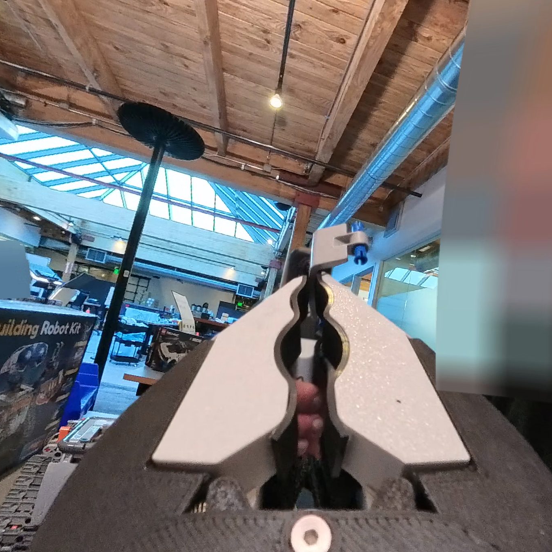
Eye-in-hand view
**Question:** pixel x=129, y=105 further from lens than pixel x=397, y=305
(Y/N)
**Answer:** N

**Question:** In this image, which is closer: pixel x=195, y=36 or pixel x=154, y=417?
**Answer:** Pixel x=154, y=417

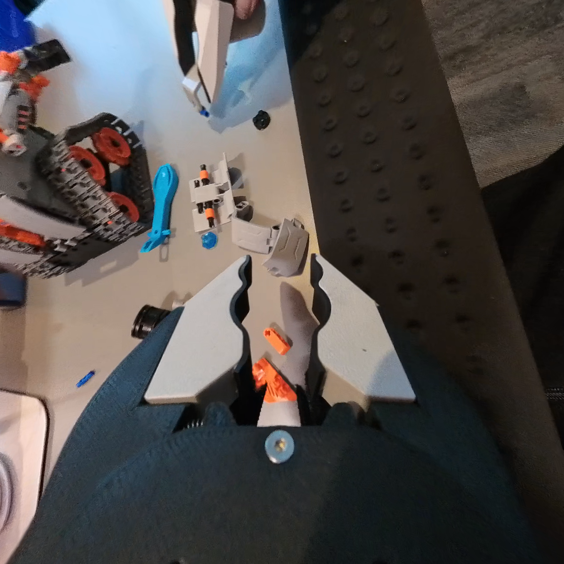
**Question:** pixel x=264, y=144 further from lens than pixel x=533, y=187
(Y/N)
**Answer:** Y

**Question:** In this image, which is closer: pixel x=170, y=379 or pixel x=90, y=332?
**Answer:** Pixel x=170, y=379

